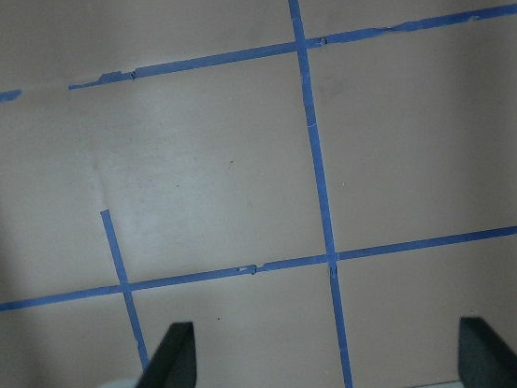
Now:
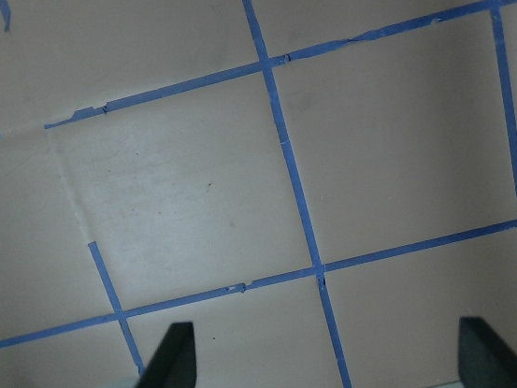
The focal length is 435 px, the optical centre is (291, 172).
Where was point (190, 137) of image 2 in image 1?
[217, 112]
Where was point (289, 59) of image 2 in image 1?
[325, 42]
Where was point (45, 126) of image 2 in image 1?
[69, 87]
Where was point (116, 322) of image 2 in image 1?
[120, 294]
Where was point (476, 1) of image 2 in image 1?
[514, 3]
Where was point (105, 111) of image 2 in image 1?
[133, 77]
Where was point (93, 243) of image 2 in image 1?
[106, 211]
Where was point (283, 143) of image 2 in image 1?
[310, 126]
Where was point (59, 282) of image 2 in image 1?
[66, 249]
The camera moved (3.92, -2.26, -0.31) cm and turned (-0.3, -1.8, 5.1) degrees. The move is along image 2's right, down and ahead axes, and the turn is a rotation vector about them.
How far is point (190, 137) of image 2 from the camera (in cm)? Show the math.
In image 1: (217, 112)
Lens distortion: small
With the camera's turn undone = (217, 112) rotated by (0.3, 1.8, -5.1) degrees = (226, 116)
Parallax in x = 226 - 190 = 36 px
Pixels from centre = 226 - 291 = -65 px
Depth = (focal length · move right - pixels from centre · move ahead) / parallax = (435 · 3.92 - (-65) · (-0.31)) / 36 = (1705.2 - 20.15) / 36 = 1685.05 / 36 = 46.8 cm
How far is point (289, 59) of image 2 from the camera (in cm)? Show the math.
In image 1: (325, 42)
Lens distortion: small
With the camera's turn undone = (325, 42) rotated by (0.3, 1.8, -5.1) degrees = (327, 36)
Parallax in x = 327 - 289 = 38 px
Pixels from centre = 327 - 291 = 36 px
Depth = (focal length · move right - pixels from centre · move ahead) / parallax = (435 · 3.92 - 36 · (-0.31)) / 38 = (1705.2 - (-11.16)) / 38 = 1716.36 / 38 = 45.2 cm
